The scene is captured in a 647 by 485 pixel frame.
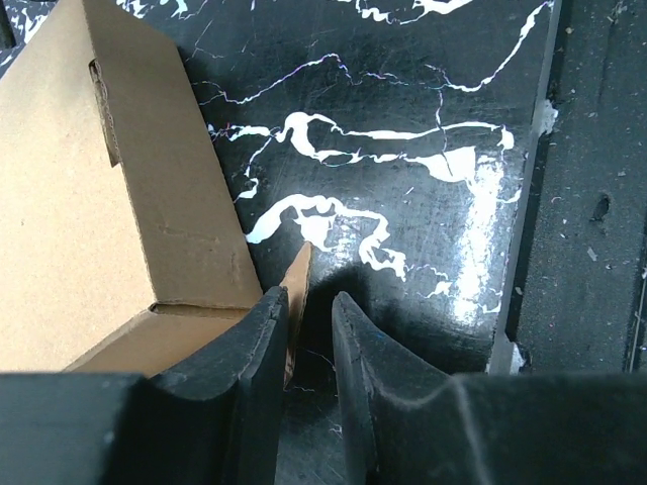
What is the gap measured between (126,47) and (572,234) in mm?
214

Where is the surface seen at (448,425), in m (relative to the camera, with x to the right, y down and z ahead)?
(0.011, 0.016, 0.037)

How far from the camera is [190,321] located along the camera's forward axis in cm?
15.8

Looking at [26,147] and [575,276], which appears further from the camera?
[26,147]

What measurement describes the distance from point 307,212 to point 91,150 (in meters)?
0.09

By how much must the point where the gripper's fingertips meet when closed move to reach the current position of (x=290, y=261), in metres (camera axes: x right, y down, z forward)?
(-0.009, -0.011, 0.043)

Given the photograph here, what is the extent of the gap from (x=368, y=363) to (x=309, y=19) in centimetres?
18.4

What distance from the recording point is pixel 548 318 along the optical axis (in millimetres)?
153

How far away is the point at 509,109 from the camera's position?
0.16 meters

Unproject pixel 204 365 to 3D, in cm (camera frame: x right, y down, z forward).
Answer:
(-2.2, 2.3, 8.2)

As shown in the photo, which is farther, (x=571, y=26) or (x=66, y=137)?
(x=66, y=137)

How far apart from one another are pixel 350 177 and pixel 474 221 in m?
0.06

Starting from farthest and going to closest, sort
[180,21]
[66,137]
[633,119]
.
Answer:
1. [180,21]
2. [66,137]
3. [633,119]

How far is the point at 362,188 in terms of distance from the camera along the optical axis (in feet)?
0.59

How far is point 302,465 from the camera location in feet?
0.57

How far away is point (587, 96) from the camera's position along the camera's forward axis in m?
0.16

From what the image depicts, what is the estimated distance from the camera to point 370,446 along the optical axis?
0.06 meters

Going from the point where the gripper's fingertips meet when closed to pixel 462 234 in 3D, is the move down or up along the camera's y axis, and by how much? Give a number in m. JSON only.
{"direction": "up", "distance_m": 0.022}

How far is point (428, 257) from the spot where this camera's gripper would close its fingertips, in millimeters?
47

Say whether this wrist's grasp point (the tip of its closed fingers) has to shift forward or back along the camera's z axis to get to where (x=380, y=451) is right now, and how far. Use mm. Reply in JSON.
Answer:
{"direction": "back", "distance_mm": 93}

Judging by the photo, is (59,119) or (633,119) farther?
(59,119)

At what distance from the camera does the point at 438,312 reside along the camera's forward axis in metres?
0.16

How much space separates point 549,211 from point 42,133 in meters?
0.22

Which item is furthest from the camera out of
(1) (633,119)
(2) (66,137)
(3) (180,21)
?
(3) (180,21)

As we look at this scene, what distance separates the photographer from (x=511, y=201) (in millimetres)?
150

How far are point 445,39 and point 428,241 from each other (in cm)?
8.1

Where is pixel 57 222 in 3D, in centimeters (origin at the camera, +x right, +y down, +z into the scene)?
(-11.2, -0.8, 18.0)
